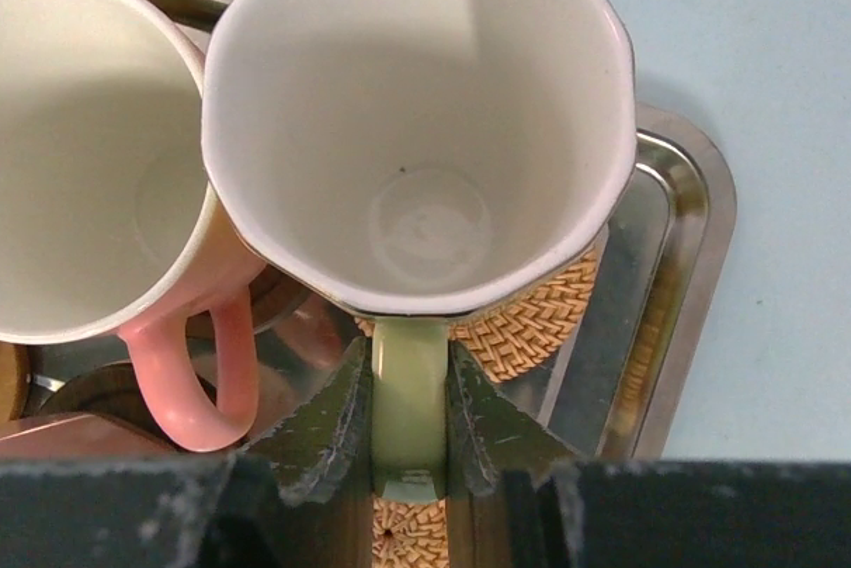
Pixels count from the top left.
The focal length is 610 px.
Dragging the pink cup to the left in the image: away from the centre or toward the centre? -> Away from the centre.
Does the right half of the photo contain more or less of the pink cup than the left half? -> Less.
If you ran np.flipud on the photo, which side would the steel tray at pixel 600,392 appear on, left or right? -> Right.
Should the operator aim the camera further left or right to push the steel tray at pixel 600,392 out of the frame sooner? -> Left.
